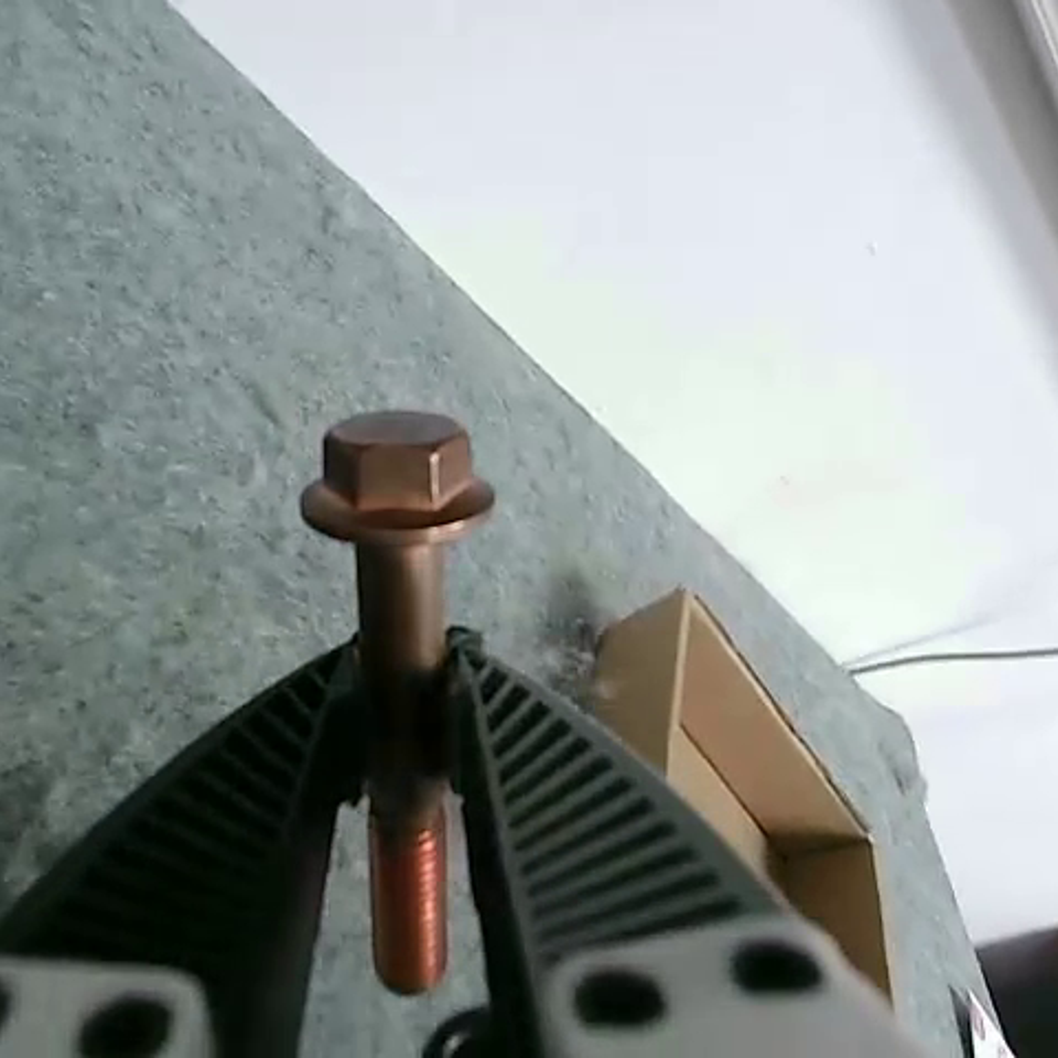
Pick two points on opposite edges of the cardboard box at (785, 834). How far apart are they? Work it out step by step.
Real size ≈ 16.0 cm
Edge pixels: (621, 621), (889, 969)
Size in the image = √((889 − 621)² + (969 − 621)²) = 439 px
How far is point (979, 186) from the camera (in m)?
0.416
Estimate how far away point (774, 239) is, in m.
0.434
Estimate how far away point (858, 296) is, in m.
0.457
